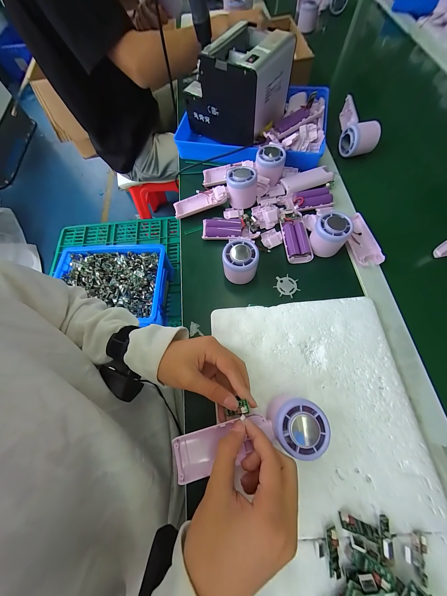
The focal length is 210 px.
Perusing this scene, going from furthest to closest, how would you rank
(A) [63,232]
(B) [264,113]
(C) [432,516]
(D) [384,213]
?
1. (A) [63,232]
2. (D) [384,213]
3. (B) [264,113]
4. (C) [432,516]

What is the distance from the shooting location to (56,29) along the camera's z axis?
42.1cm

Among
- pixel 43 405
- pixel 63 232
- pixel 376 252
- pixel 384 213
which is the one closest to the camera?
pixel 43 405

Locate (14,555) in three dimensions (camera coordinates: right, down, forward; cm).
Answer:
(-14.5, 17.8, 14.5)

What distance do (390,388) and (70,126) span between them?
138.2cm

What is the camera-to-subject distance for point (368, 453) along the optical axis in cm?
24.9

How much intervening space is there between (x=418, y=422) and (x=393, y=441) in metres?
0.043

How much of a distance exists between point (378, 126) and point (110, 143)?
73.7 cm

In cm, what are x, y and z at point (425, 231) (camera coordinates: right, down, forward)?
(54.2, -17.9, 56.1)

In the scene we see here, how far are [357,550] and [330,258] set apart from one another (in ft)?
1.191

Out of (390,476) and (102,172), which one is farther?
(102,172)

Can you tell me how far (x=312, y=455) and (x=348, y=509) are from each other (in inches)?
3.65

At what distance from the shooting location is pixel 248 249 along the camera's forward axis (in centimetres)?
32.2

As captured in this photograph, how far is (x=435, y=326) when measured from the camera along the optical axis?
0.384 m

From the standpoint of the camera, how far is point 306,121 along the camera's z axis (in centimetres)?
42.0

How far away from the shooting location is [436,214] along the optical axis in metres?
0.537

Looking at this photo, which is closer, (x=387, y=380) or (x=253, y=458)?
(x=253, y=458)

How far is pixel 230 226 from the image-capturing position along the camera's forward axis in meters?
0.383

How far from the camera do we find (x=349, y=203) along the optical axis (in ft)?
1.389

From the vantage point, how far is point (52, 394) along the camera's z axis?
0.188m

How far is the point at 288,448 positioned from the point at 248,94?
0.542 m

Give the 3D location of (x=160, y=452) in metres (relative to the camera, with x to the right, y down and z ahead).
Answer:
(-0.100, 0.243, 0.329)

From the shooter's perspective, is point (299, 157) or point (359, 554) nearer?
point (359, 554)
